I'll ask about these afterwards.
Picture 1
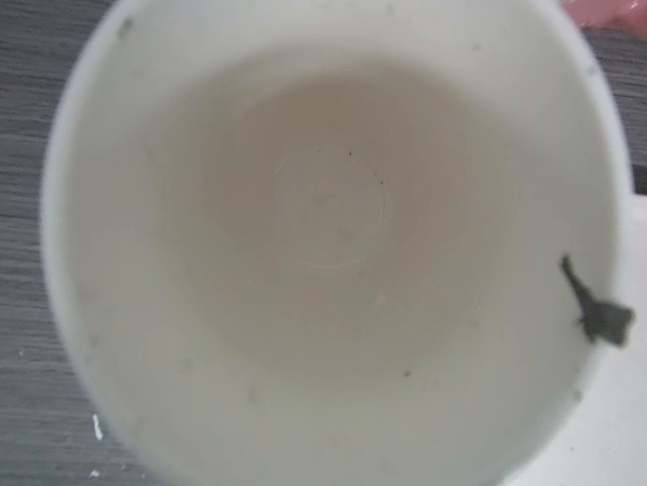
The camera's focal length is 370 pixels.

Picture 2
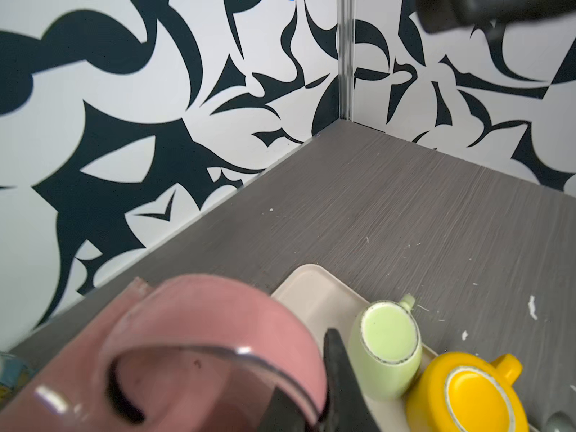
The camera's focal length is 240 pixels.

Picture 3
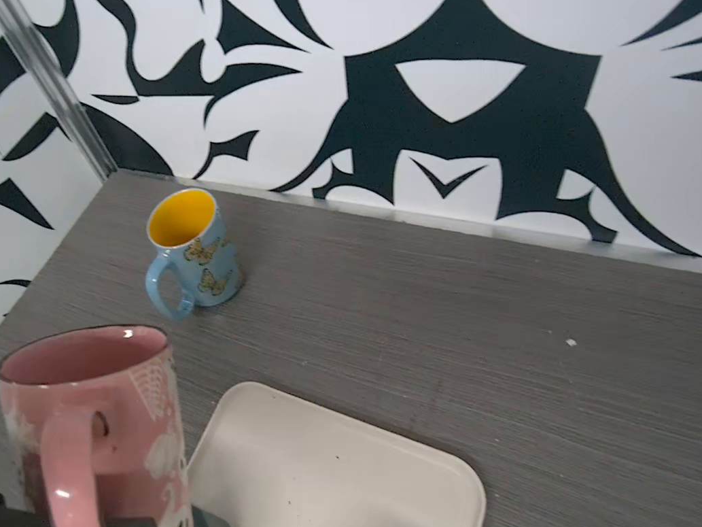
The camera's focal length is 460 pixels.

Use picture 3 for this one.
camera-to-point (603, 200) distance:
22 inches
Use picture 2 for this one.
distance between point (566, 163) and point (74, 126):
35 inches
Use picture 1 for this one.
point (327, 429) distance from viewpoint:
3 inches
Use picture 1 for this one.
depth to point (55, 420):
6 inches
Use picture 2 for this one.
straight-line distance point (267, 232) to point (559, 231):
21 inches
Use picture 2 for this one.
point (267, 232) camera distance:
19 inches
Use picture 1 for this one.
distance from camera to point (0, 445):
6 inches
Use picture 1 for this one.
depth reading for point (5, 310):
6 inches
